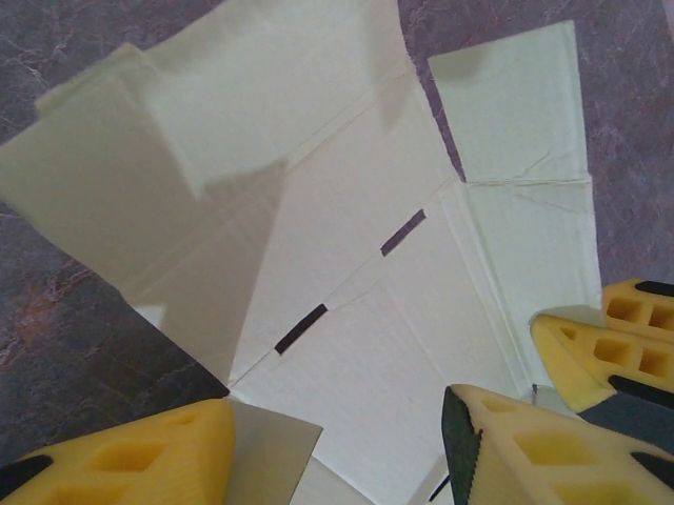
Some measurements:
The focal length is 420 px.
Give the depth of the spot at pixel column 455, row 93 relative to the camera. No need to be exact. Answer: Around 12 cm
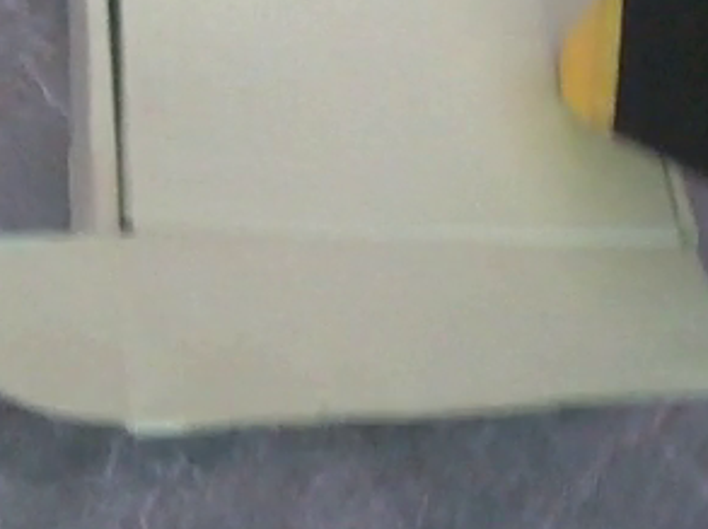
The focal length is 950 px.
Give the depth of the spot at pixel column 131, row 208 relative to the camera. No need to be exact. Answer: Around 19 cm
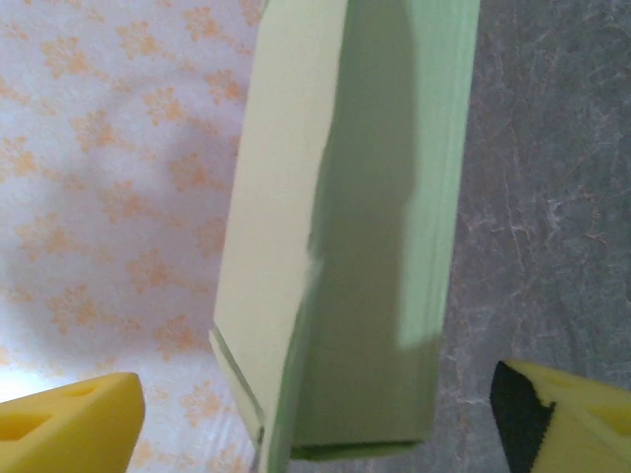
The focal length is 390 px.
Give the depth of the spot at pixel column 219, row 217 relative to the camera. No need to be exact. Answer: Around 55 cm
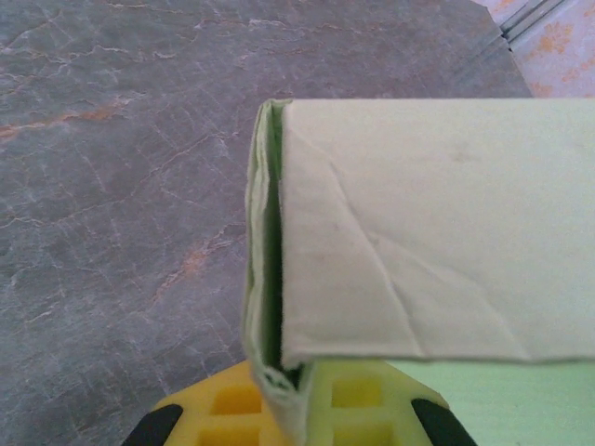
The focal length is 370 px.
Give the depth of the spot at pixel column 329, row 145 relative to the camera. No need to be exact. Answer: Around 6 cm
